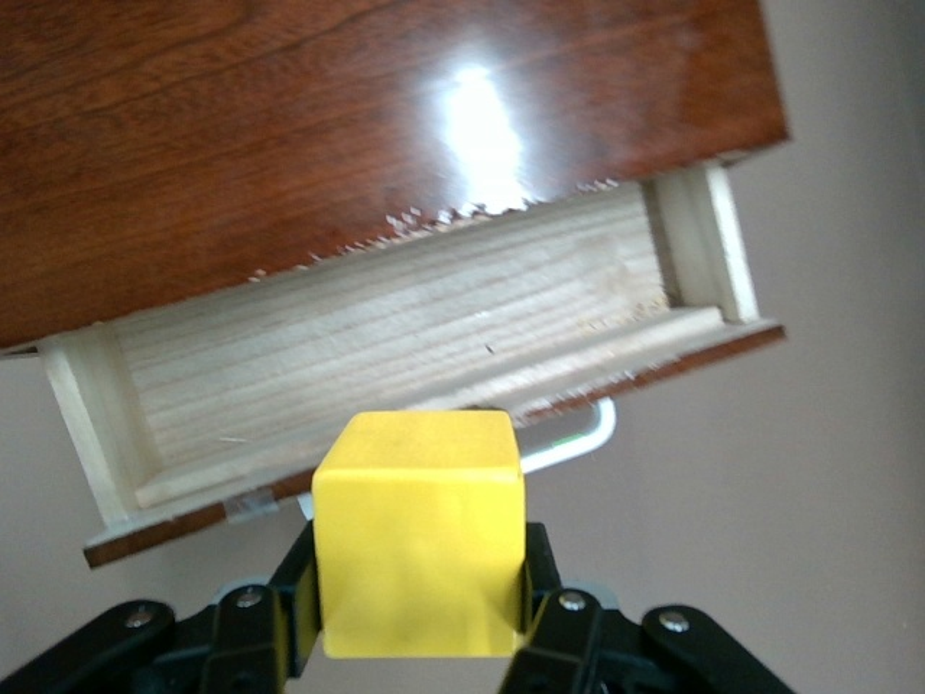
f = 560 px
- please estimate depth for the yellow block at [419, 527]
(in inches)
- 5.2 inches
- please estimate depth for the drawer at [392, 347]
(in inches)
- 12.1 inches
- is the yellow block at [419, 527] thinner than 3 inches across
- yes
